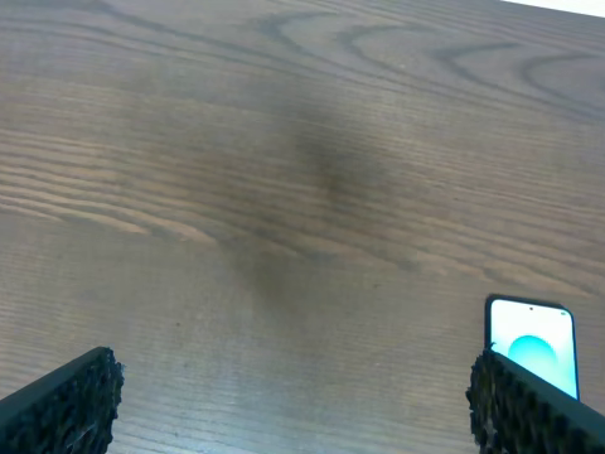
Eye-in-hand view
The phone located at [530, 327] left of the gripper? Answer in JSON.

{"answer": false}

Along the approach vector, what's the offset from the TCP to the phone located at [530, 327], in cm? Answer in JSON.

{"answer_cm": 20.6}

